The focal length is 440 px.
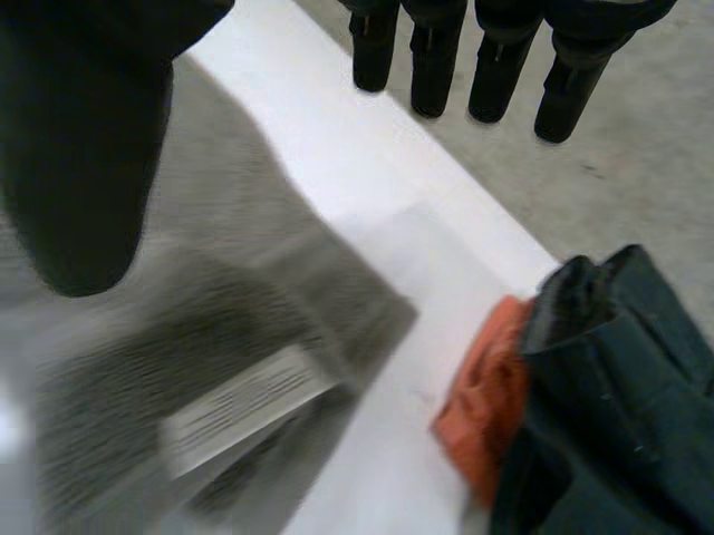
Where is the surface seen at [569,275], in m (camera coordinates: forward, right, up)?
(0.316, 0.156, -0.009)

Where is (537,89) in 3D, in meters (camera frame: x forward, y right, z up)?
(0.519, 0.219, 0.207)

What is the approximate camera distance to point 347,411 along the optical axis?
0.797 ft

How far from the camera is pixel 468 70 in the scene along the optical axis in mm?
542

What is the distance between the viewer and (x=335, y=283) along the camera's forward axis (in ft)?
0.96

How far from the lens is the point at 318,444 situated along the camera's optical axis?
8.83 inches

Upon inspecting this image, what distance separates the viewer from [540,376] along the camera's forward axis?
226 mm

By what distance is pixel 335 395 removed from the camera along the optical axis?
24.3 cm

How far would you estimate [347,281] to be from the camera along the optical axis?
0.988 feet

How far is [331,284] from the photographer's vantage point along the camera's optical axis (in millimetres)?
290

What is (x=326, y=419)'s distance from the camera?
234 mm
